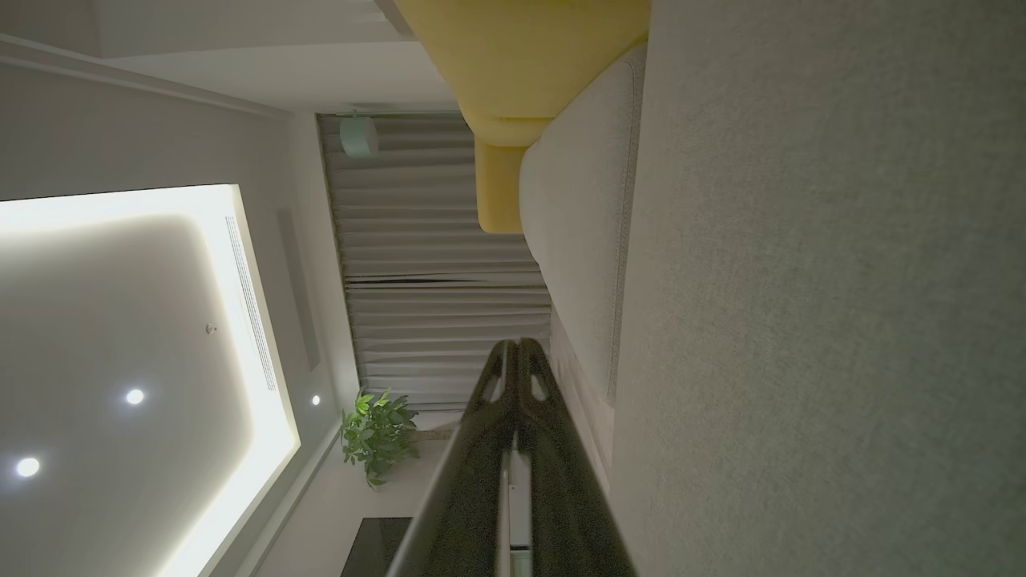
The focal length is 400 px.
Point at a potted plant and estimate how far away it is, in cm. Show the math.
Pixel: (379, 425)
Edge pixels: (345, 460), (410, 409)
Span in pixels = sqrt((410 - 345)^2 + (460 - 409)^2) = 83 px
Real span: about 71.9 cm
Distance from the camera = focal length * real span / span in pixels = 400 * 71.9 / 83 = 346.5 cm
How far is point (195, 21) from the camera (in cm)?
149.6
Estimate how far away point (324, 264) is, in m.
3.76
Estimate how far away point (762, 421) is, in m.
0.18
